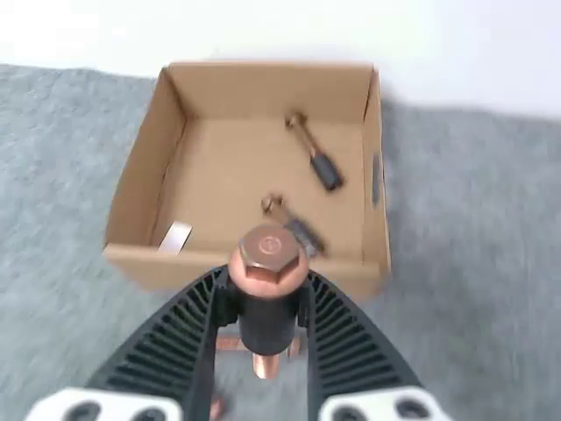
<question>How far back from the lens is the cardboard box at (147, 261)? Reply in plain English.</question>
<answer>0.265m, roughly.</answer>
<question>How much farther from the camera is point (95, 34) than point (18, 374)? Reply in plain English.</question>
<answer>by 0.118m</answer>
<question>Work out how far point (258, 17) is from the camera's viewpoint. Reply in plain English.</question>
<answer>It's about 0.360m away.</answer>
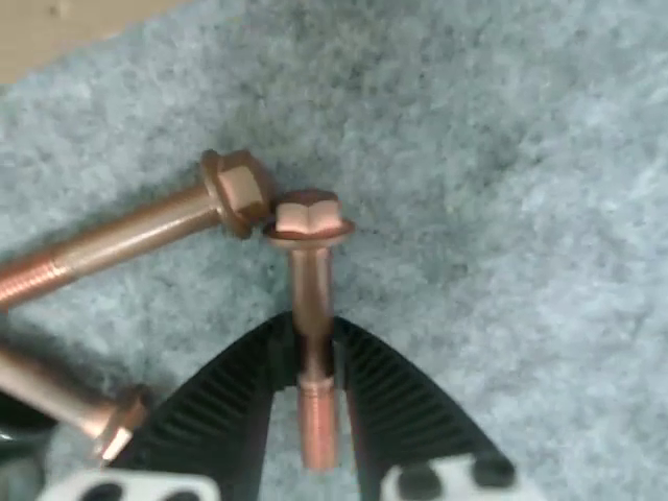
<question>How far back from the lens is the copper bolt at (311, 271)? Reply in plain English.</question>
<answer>0.102m, roughly.</answer>
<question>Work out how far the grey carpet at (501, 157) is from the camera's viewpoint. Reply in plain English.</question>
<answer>It's about 0.115m away.</answer>
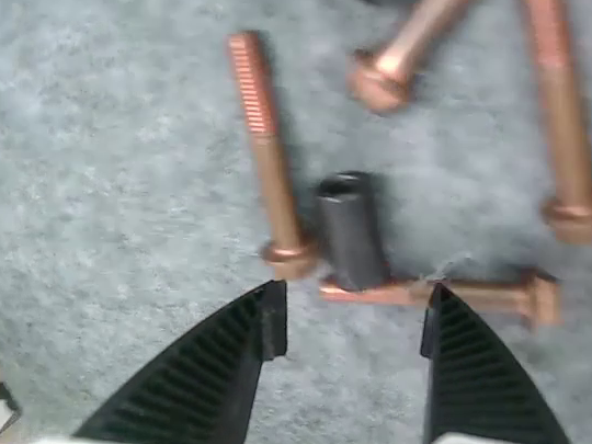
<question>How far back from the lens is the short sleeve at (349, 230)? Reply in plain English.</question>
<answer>0.146m, roughly.</answer>
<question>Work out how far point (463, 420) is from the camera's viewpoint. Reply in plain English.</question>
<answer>It's about 0.083m away.</answer>
